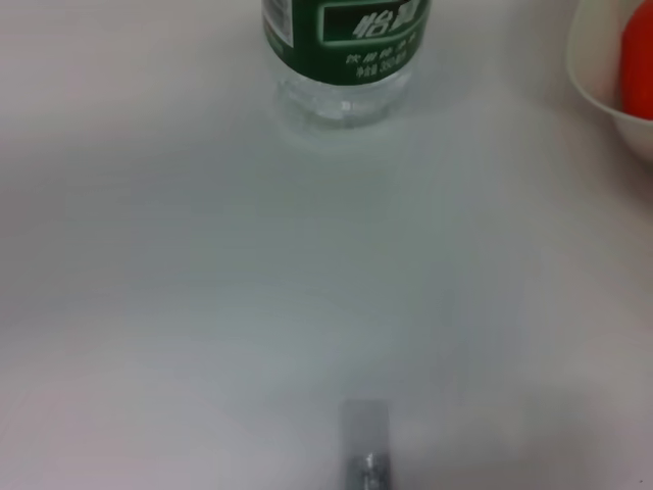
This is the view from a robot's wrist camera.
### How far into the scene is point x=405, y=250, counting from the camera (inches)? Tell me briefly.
From where the picture was taken, point x=405, y=250 is about 8.9 inches away.

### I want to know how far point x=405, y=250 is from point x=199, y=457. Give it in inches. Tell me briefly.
Going straight from point x=405, y=250 to point x=199, y=457 covers 3.9 inches.

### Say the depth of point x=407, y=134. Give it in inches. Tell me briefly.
The z-distance from the camera to point x=407, y=134 is 9.6 inches.

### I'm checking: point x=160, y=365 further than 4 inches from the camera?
Yes

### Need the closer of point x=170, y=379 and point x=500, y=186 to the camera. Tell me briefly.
Out of point x=170, y=379 and point x=500, y=186, closest to the camera is point x=170, y=379.

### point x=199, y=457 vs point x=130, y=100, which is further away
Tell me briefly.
Looking at point x=199, y=457 and point x=130, y=100, the one further back is point x=130, y=100.

